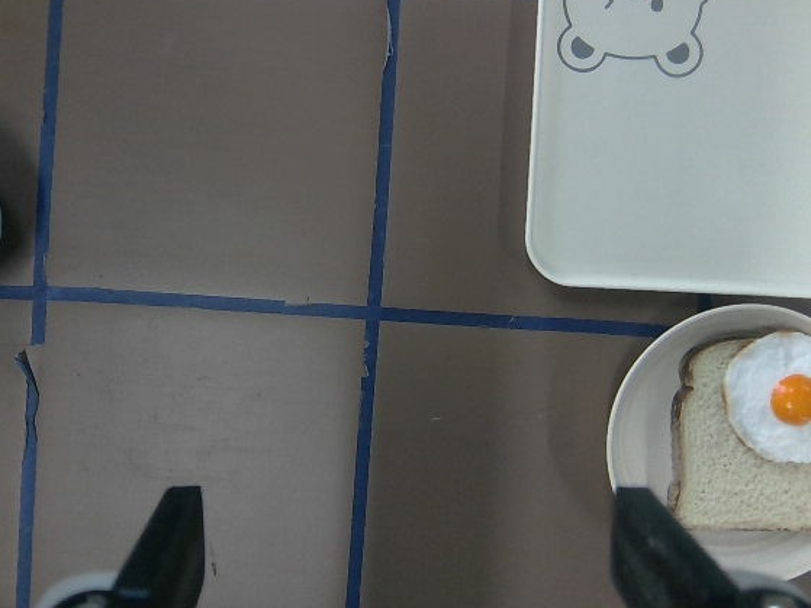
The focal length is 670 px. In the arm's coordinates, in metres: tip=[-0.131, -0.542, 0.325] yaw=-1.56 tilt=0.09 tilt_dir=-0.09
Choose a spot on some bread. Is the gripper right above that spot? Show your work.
Bread: at (726, 488)
Where the gripper would land: (364, 334)
Error right in the picture ≈ 0.254 m
Error up in the picture ≈ -0.112 m
Picture right, in the arm's axes = (cos(yaw), sin(yaw)) = (cos(-1.56), sin(-1.56)) = (0.011, -1.000)
Picture up, in the arm's axes = (-sin(yaw), cos(yaw)) = (1.000, 0.011)
Move = error right * picture right + error up * picture up = 0.254 * (0.011, -1.000) + (-0.112) * (1.000, 0.011) = (-0.109, -0.255) m
Goal = tip + move = (-0.131, -0.542) + (-0.109, -0.255) = (-0.240, -0.797) m
Distance to move = sqrt((-0.109)^2 + (-0.255)^2) = 0.277 m
Lined up (within 0.02 m)? 0.277 >= 0.02, so no
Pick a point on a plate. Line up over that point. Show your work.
Plate: at (639, 425)
Where the gripper would land: (364, 334)
Error right in the picture ≈ 0.197 m
Error up in the picture ≈ -0.069 m
Picture right, in the arm's axes = (cos(yaw), sin(yaw)) = (cos(-1.56), sin(-1.56)) = (0.011, -1.000)
Picture up, in the arm's axes = (-sin(yaw), cos(yaw)) = (1.000, 0.011)
Move = error right * picture right + error up * picture up = 0.197 * (0.011, -1.000) + (-0.069) * (1.000, 0.011) = (-0.067, -0.198) m
Goal = tip + move = (-0.131, -0.542) + (-0.067, -0.198) = (-0.198, -0.740) m
Distance to move = sqrt((-0.067)^2 + (-0.198)^2) = 0.209 m
Lined up to begin with (within 0.02 m)? 0.209 >= 0.02, so no
